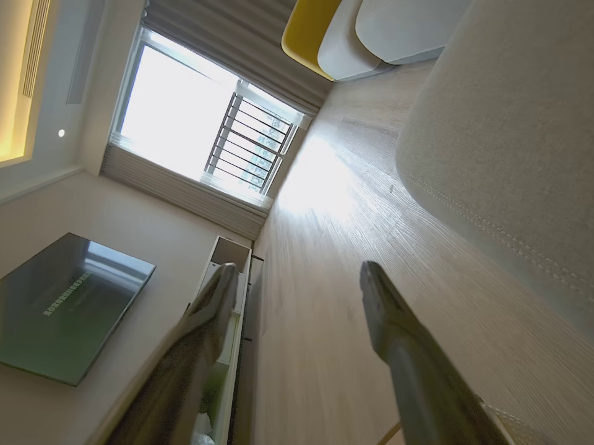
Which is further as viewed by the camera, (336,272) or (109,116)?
(109,116)

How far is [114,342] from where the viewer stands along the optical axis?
1.791 metres

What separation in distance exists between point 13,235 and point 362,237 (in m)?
2.539

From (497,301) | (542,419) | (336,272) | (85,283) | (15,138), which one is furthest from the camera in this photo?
(15,138)

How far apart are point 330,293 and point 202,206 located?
259.5cm

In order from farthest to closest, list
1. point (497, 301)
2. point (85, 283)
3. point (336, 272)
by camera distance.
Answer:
point (85, 283), point (336, 272), point (497, 301)

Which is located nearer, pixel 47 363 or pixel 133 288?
pixel 47 363

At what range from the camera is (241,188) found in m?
3.631

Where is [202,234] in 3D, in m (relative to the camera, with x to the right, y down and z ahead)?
(-1.003, 0.131, 3.261)

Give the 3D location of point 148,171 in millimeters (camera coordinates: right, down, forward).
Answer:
(-1642, -562, 3387)

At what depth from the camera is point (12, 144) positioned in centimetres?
264.9

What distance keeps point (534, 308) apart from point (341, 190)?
45.30 inches

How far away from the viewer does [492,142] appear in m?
0.268

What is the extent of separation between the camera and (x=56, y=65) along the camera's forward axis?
104.28 inches

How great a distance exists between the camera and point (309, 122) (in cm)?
333.4

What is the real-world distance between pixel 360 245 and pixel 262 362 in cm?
94.5

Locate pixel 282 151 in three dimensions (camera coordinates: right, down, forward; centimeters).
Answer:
(-16.3, -80.9, 349.9)

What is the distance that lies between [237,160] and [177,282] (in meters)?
1.676

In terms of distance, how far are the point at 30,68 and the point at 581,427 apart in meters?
3.645

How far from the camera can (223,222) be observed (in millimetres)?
3582

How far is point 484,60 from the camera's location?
0.308 metres

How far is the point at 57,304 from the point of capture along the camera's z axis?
70.26 inches

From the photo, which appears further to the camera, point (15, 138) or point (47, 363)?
point (15, 138)
